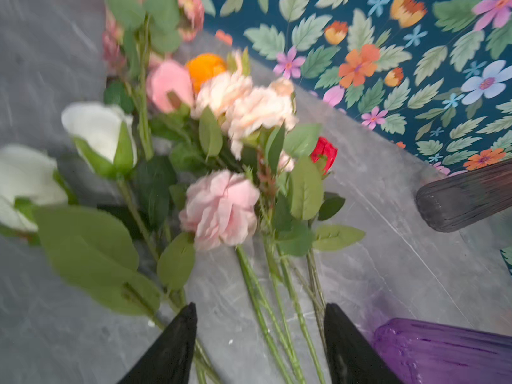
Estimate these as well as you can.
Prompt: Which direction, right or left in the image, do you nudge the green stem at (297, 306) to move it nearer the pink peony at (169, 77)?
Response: Left.

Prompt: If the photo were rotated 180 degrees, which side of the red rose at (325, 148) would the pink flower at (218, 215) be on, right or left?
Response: Right.

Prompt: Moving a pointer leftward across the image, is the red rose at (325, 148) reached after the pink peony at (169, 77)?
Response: No.

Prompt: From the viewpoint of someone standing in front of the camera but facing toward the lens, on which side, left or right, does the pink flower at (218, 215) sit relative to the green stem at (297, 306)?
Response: Right.

